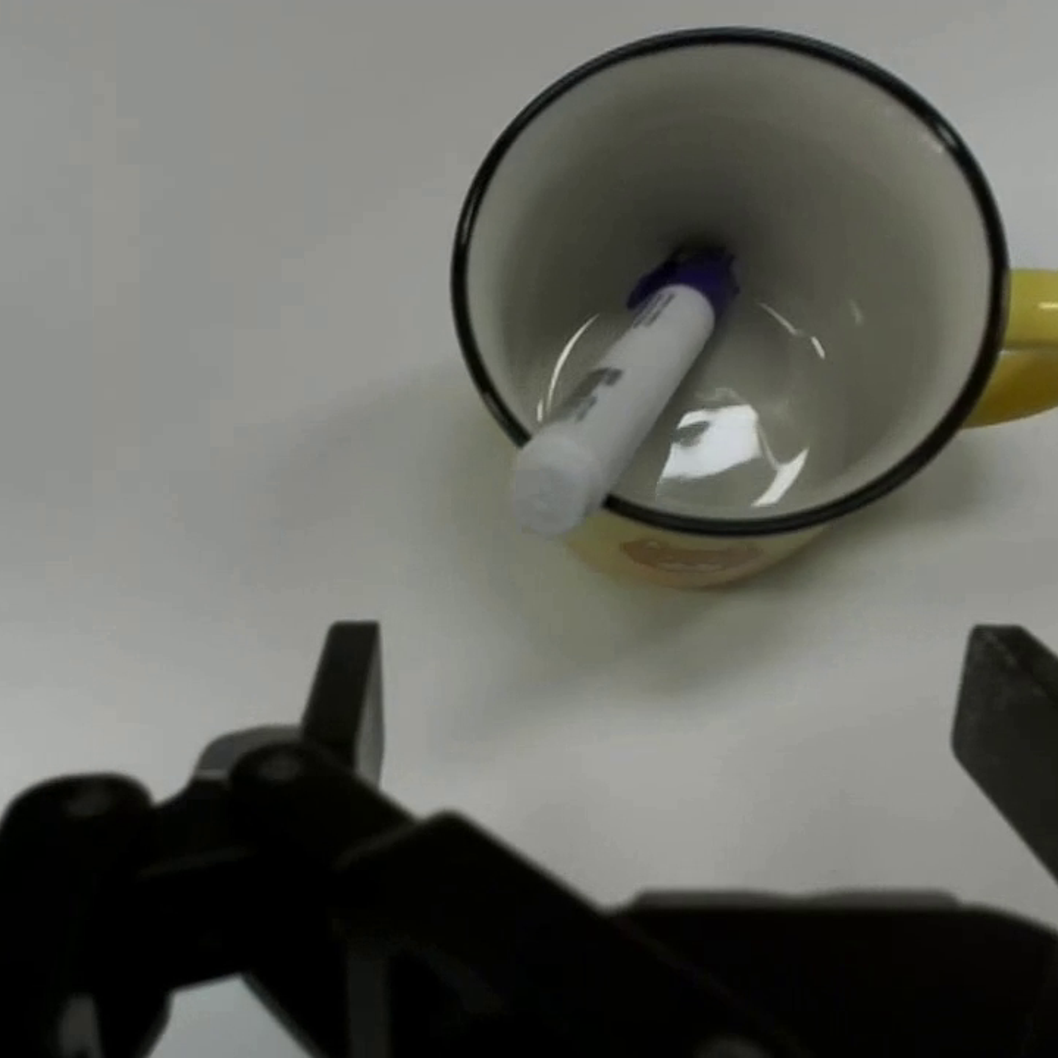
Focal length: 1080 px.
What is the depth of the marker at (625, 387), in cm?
19.8
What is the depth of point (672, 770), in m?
0.257
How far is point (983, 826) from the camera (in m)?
0.248
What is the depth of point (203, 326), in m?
0.293
